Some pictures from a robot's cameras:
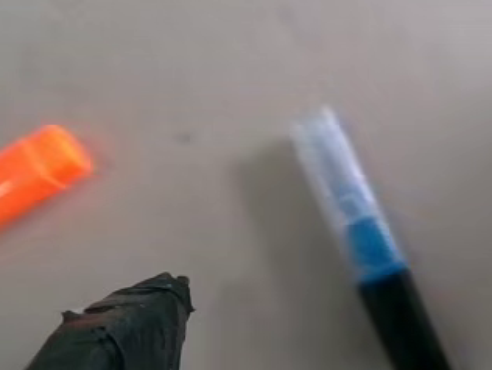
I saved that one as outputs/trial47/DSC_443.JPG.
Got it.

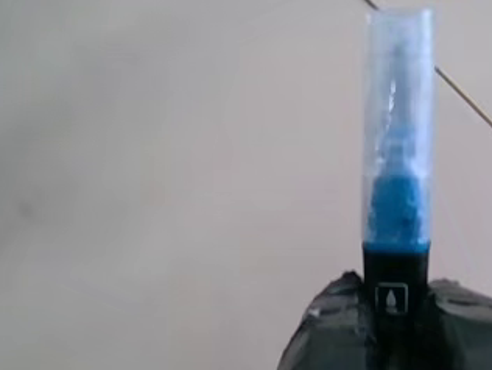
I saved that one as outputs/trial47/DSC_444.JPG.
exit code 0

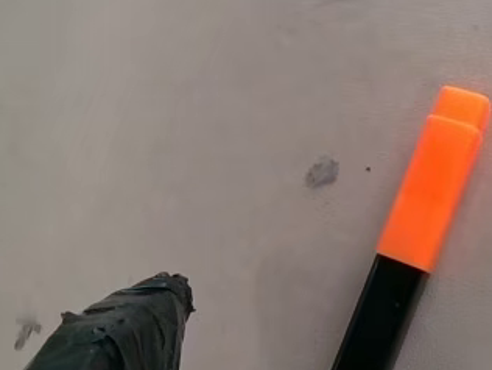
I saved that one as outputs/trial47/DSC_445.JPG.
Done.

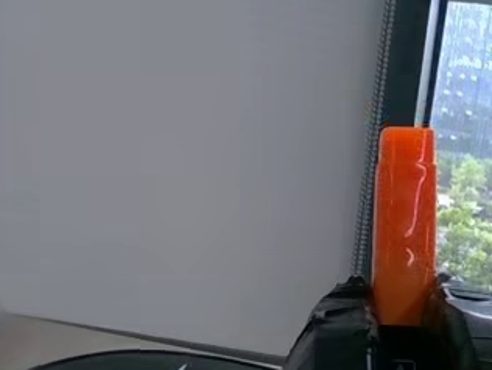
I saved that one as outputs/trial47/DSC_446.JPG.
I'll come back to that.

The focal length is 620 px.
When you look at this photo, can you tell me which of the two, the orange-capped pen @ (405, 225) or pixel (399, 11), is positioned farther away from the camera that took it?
Pixel (399, 11)

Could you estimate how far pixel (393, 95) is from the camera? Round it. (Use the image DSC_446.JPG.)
66 cm

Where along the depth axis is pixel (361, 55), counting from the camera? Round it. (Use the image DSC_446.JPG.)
65 cm

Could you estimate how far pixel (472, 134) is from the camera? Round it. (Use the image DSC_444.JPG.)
21 cm

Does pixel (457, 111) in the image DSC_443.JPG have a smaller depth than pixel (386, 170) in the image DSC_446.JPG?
No

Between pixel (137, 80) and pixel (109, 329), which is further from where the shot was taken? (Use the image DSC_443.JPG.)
Pixel (137, 80)

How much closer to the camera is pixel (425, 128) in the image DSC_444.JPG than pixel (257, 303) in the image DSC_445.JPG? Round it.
3 cm

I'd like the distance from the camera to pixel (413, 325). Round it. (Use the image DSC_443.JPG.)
11 cm

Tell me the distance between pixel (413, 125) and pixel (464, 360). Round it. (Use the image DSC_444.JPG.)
4 cm

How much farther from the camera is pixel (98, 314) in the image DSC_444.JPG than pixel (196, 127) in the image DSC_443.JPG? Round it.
10 cm

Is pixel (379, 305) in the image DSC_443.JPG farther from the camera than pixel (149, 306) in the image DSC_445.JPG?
Yes

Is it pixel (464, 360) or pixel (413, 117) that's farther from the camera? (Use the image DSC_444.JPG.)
Pixel (413, 117)

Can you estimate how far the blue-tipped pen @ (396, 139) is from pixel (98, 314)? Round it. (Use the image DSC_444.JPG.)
16 cm

